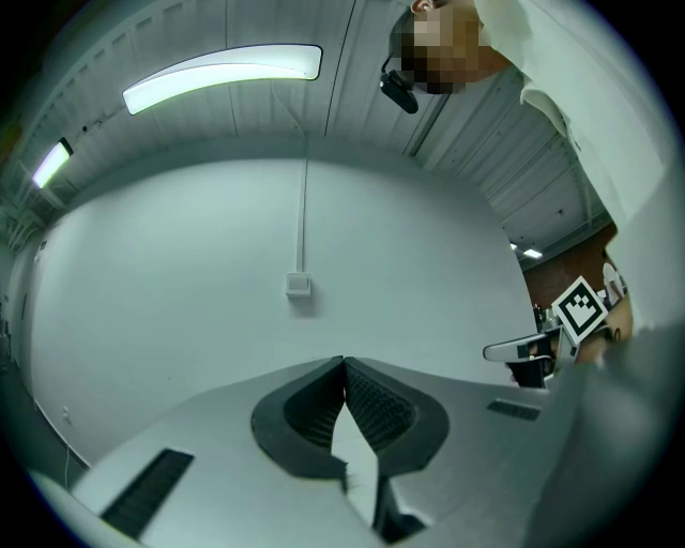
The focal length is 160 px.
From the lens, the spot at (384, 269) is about 72.4 cm away.
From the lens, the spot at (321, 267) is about 66.3 cm away.
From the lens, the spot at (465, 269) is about 85.8 cm away.
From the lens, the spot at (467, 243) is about 96.1 cm away.
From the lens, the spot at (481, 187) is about 153.0 cm away.
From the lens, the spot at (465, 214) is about 110.3 cm away.
